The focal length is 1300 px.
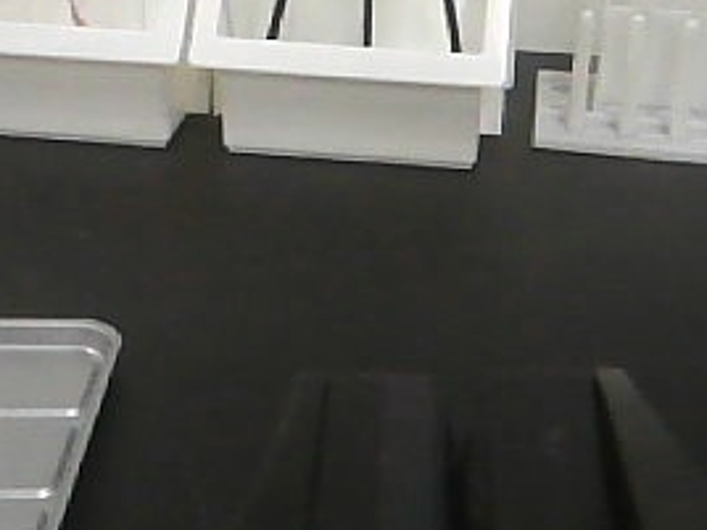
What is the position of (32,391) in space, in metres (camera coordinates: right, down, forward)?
(-0.106, 0.041, 0.456)

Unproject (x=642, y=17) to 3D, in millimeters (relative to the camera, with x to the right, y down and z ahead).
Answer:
(153, -131, 673)

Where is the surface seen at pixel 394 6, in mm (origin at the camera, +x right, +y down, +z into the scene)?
(25, -160, 796)

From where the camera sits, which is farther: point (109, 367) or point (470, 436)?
point (109, 367)

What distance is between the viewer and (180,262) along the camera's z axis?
0.56 m

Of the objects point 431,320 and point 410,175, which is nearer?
point 431,320

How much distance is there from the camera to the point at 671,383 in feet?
1.58

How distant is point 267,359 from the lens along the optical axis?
0.49m

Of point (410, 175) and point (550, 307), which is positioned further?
point (410, 175)

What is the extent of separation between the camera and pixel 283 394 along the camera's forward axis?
0.47m

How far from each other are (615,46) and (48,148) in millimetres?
300

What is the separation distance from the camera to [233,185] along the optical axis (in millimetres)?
631

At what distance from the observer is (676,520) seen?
0.299 ft

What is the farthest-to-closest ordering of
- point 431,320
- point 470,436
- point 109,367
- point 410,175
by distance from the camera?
point 410,175
point 431,320
point 109,367
point 470,436

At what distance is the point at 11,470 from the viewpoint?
1.368 ft

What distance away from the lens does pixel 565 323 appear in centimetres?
52.0

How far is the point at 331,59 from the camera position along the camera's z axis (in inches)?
24.37

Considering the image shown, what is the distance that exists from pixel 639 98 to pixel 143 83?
26.4cm

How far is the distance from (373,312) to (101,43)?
0.21 m

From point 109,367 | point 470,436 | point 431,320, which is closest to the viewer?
point 470,436

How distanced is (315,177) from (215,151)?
60mm

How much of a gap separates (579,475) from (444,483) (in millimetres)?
10

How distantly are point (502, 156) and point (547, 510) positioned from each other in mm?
584
